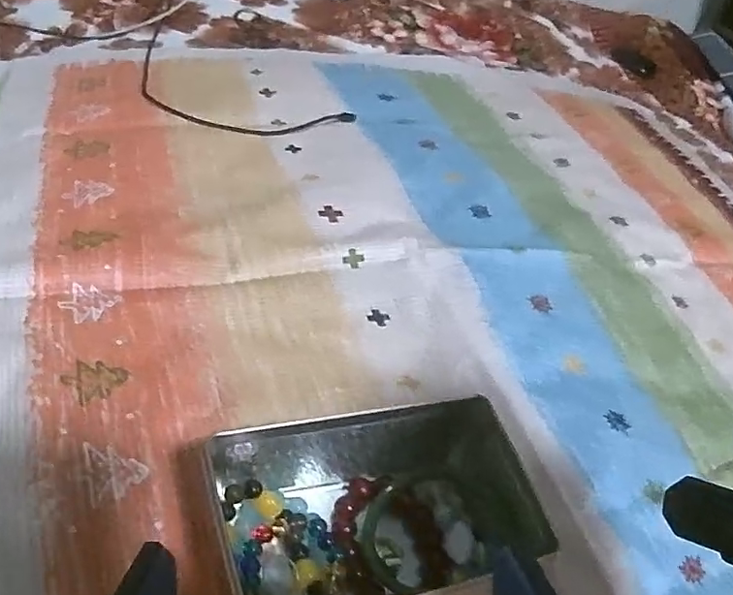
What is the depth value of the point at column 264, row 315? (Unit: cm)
38.8 centimetres
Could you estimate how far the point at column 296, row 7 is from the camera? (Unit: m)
0.837 metres
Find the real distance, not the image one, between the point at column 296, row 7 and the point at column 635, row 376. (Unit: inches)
28.3 inches
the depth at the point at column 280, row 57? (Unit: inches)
28.1 inches
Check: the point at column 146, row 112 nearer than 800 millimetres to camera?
Yes
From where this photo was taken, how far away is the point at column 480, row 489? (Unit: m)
0.287 metres
